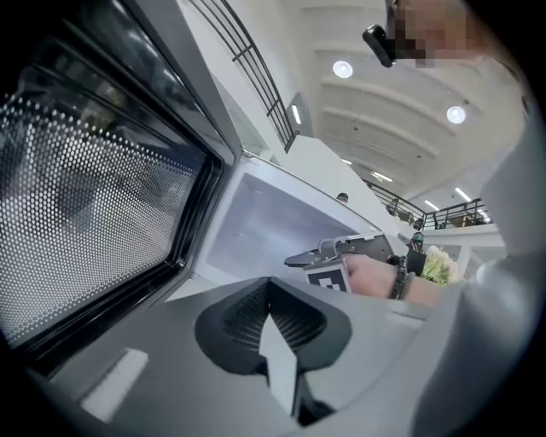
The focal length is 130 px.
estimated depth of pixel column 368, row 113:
283 centimeters
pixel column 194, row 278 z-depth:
21 centimeters
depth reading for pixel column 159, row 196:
9 centimeters
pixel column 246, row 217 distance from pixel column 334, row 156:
396 centimeters
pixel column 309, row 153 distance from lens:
357 centimeters
